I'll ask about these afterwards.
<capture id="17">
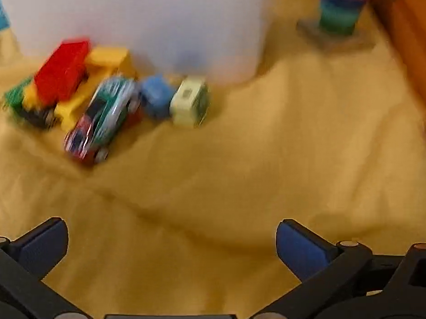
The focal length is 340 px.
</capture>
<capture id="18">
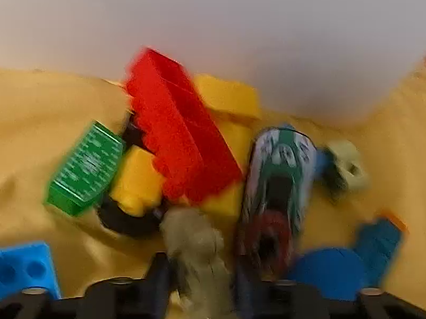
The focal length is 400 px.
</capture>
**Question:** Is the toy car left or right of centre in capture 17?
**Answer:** left

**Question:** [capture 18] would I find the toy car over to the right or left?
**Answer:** right

